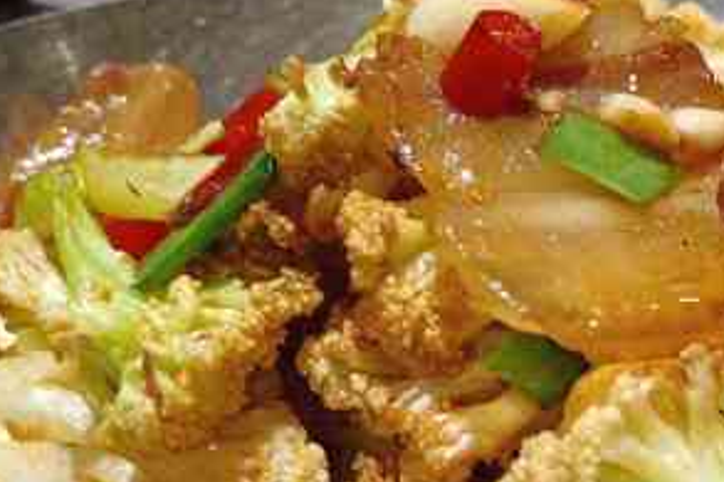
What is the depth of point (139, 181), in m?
0.236
